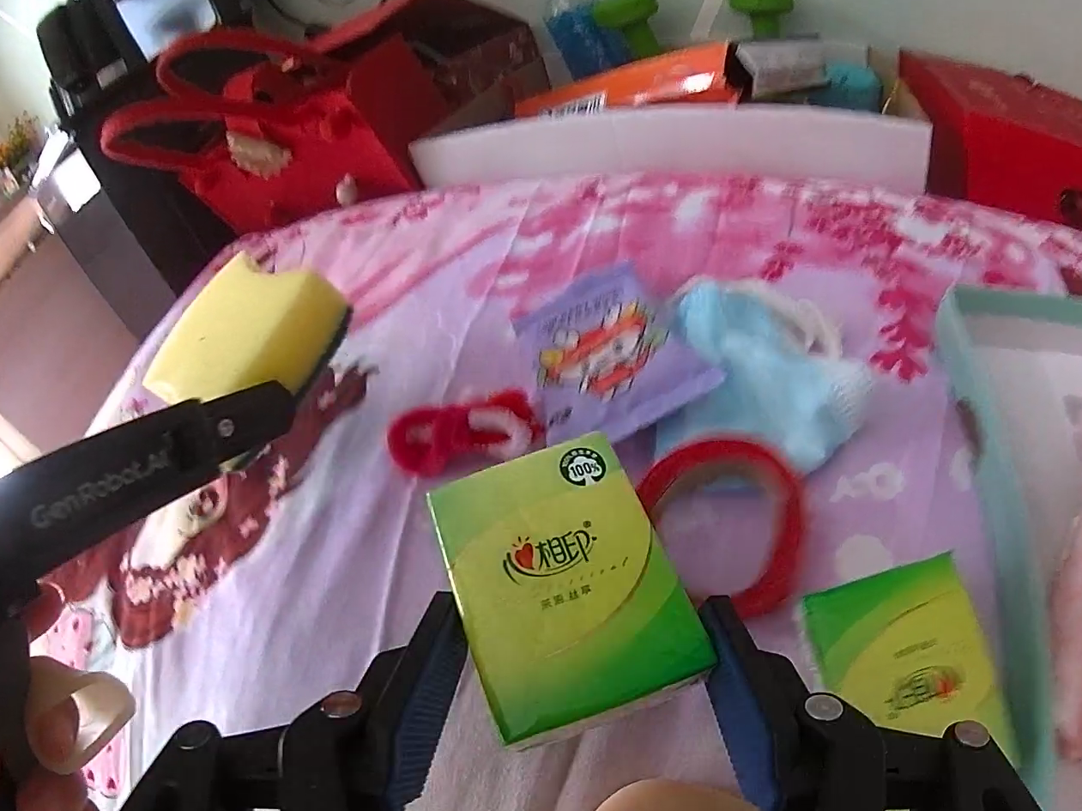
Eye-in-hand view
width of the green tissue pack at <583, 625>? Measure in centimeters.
4.4 centimeters
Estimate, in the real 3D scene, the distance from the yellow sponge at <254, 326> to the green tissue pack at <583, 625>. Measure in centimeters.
14.8 centimeters
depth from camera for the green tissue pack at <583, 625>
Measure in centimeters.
10.2 centimeters
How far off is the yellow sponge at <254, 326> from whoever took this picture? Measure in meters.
0.154 meters
